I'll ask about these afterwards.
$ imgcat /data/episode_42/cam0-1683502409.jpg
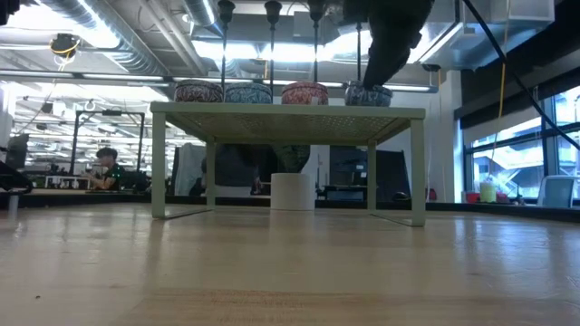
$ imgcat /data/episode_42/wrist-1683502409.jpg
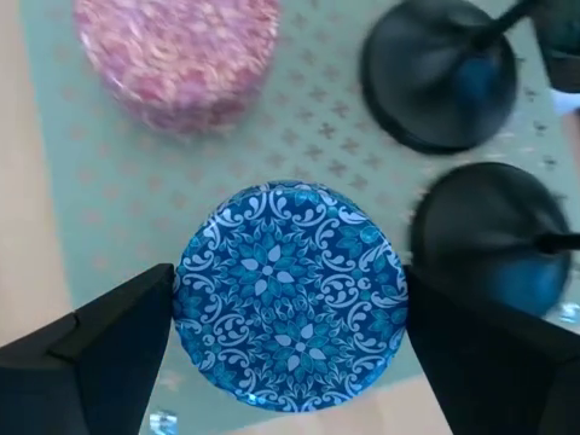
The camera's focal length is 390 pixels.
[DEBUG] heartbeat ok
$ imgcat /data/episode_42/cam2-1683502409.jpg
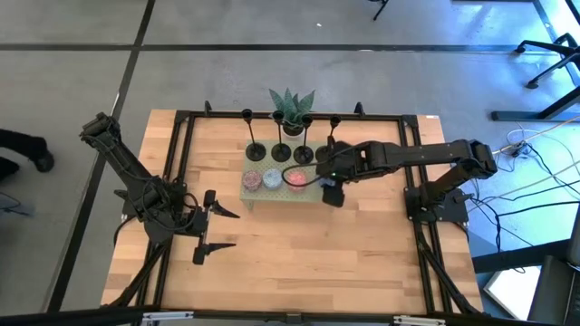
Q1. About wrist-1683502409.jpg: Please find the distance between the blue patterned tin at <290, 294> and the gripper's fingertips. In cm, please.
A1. Roughly 1.3 cm

